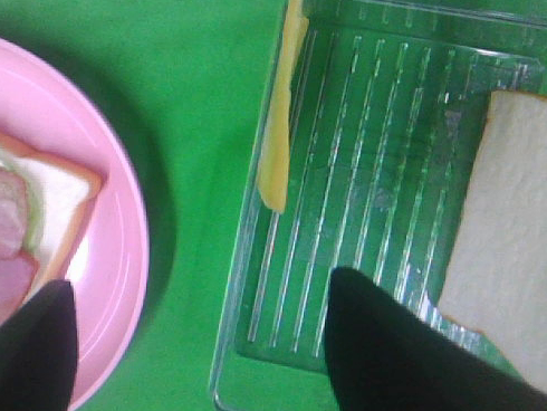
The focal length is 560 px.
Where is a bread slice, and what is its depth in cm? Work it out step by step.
Location: (496, 290)
Endpoints: (493, 93), (493, 342)
Size in the image = 342 − 93 = 249 px
Physical size ≈ 11.2 cm
Depth = focal length × physical size ÷ size in the image = 560 × 11.2 ÷ 249 = 25.2 cm
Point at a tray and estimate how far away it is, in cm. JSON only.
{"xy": [406, 53], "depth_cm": 27.1}
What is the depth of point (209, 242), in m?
0.29
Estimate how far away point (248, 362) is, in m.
0.29
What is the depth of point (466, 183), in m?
0.27
